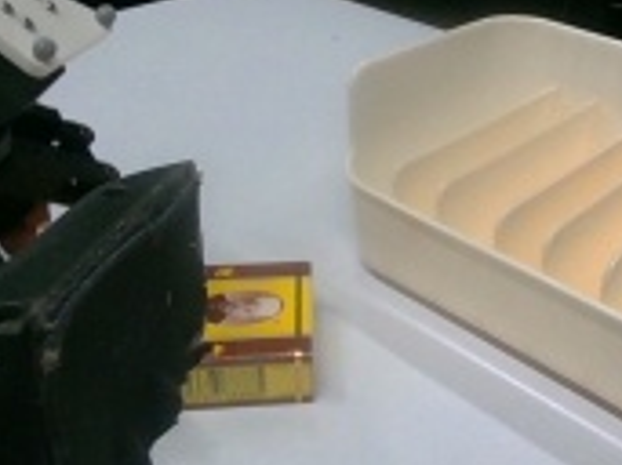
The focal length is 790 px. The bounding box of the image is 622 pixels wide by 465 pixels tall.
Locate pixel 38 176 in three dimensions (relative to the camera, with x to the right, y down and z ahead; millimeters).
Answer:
(-95, -21, 296)

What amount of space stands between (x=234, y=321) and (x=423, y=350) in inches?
3.03

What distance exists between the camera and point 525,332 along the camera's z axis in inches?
11.84

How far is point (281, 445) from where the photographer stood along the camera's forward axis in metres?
0.289

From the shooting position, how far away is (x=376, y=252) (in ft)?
1.153

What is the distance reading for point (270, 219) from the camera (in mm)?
414

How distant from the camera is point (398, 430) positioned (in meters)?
0.290

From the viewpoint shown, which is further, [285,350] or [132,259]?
[285,350]

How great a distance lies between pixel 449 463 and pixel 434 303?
81 mm

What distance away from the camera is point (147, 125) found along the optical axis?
0.512 metres

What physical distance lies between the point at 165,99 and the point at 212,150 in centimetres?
8.4

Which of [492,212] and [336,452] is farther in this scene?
[492,212]

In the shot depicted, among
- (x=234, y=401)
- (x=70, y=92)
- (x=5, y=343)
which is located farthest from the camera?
(x=70, y=92)

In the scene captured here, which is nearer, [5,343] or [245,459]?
[5,343]

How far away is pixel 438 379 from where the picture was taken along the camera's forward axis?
1.018ft

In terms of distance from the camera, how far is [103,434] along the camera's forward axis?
0.075m

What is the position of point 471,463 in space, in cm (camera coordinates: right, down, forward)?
(5.6, 8.0, 27.5)

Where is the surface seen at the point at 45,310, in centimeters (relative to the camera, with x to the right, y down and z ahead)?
(-2.1, 0.6, 6.7)

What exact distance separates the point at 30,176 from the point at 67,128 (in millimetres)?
27

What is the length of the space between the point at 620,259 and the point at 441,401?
0.086m

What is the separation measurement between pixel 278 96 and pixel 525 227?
0.917 ft

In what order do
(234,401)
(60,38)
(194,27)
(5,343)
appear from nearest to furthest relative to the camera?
(5,343) < (60,38) < (234,401) < (194,27)

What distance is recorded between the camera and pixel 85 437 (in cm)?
7.2
